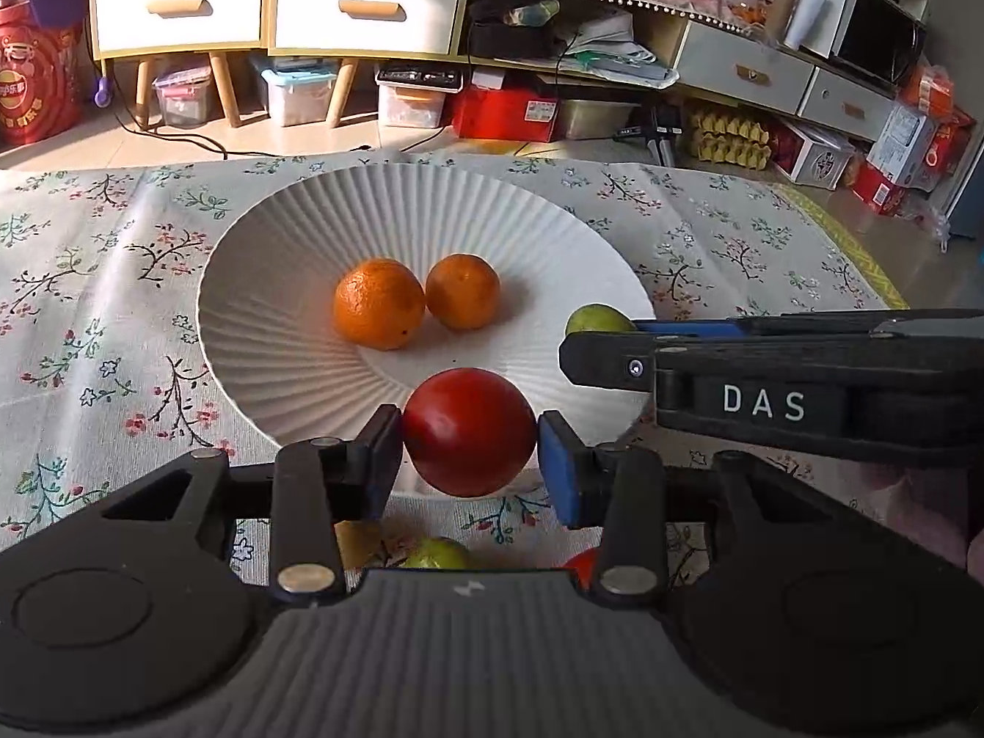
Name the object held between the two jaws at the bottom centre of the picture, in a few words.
a red tomato

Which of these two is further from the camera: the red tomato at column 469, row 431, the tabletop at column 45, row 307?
tabletop

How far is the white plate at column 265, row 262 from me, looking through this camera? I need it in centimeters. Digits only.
24.3

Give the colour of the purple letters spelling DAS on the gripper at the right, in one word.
White

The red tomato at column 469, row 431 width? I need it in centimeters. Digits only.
3.6

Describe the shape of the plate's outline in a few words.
round with a ribbed rim

